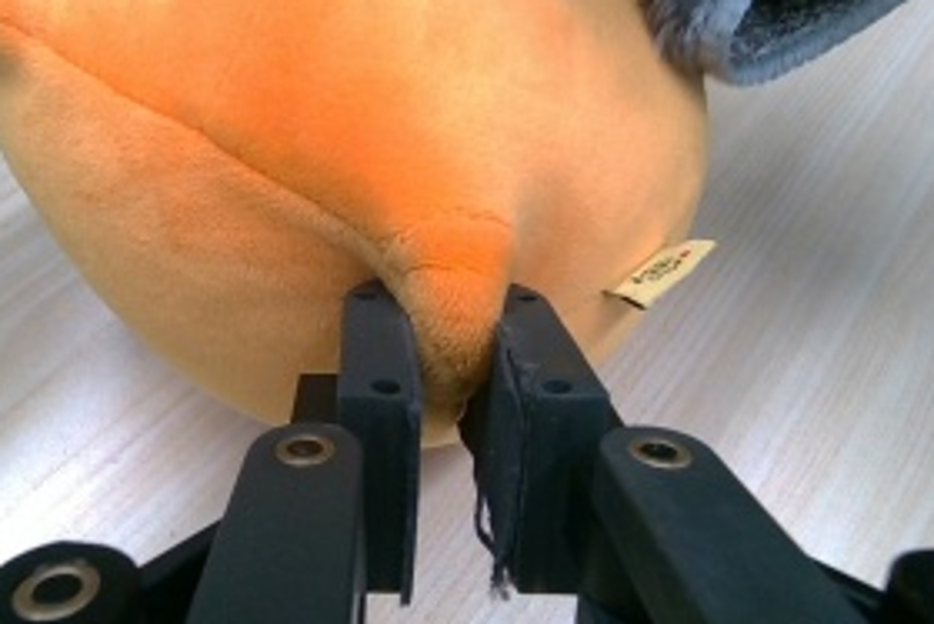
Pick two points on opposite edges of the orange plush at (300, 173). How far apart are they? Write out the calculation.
True size ≈ 11.1 cm
Edges: (15, 173), (702, 173)
Apparent size = 702 - 15 = 687 px
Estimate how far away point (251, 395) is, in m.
0.120
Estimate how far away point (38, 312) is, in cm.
18.3
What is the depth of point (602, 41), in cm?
11.4
